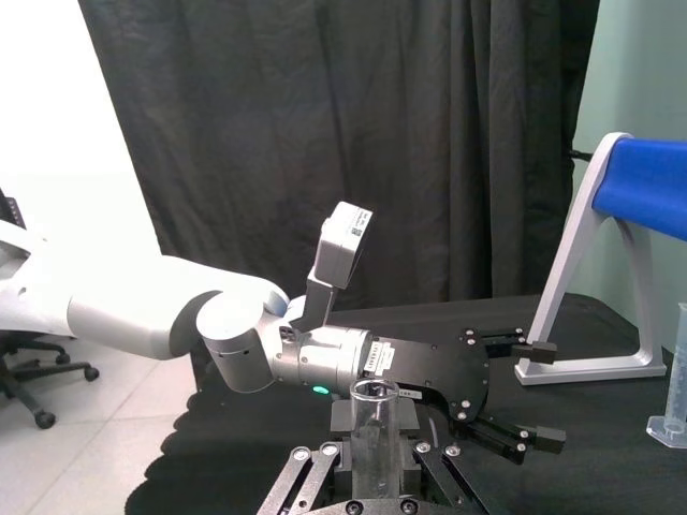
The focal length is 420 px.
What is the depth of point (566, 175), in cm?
86.7
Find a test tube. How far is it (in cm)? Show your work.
Location: (376, 460)
Edges: (351, 439), (398, 438)
Size in the image = √((398 − 351)² + (439 − 438)²) = 47 px
Physical size ≈ 1.7 cm
Distance from the camera = focal length × physical size / size in the image = 420 × 1.7 / 47 = 15.2 cm
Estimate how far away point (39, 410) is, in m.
1.701
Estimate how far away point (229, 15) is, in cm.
109.1
